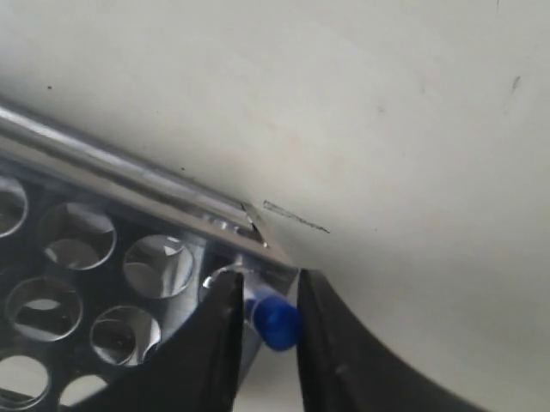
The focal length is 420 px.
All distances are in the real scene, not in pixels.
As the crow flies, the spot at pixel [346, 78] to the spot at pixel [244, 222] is 9.5 cm.
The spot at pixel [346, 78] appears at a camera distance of 22.1 cm.
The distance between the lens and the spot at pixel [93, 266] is 13.1 cm.
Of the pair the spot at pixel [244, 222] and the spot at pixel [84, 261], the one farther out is the spot at pixel [244, 222].
